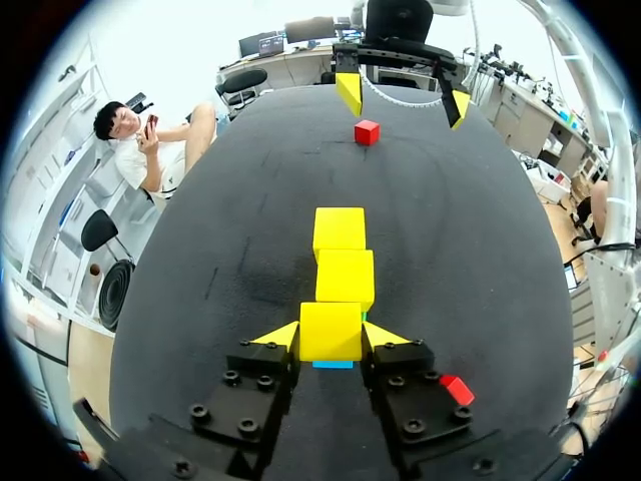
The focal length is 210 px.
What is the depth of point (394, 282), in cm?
19.9
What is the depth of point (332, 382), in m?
0.157
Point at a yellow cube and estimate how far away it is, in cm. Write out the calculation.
Pixel: (331, 323)
Endpoints: (298, 331), (362, 331)
Apparent size = 362 - 298 = 64 px
True size ≈ 3.0 cm
Depth = focal length × true size / apparent size = 210 × 3.0 / 64 = 9.8 cm
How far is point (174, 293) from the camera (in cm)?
21.0
